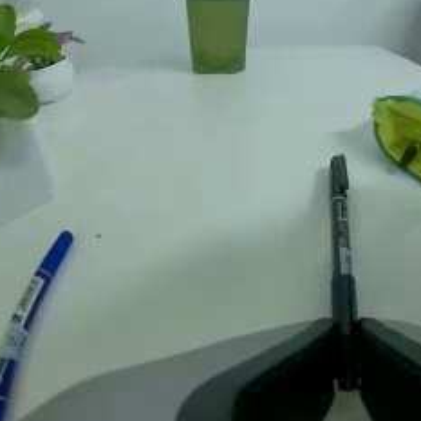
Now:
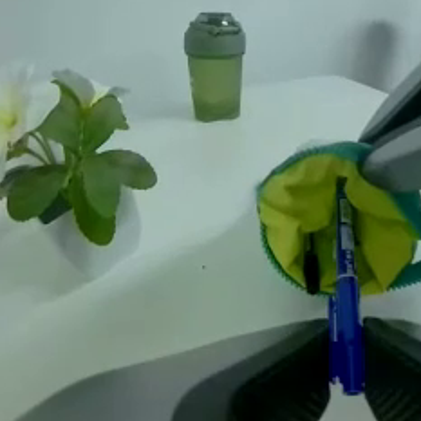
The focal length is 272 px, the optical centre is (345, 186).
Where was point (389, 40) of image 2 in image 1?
out of view
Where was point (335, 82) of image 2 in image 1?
[371, 52]
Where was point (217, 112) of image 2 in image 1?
[217, 64]
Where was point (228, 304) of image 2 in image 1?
[107, 292]
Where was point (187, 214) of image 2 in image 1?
[122, 168]
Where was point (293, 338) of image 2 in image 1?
on the gripper
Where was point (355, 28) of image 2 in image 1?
out of view
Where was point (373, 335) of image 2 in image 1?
on the gripper
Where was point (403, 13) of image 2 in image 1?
out of view
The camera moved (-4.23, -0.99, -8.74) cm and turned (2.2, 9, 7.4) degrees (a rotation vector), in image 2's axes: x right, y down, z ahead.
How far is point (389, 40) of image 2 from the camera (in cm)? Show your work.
Same point in image 1: out of view, so can't triangulate
Depth by eye: about 96.3 cm
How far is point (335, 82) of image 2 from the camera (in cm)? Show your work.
Same point in image 1: (371, 52)
Lens distortion: too large to triangulate
Depth by eye: about 65.7 cm
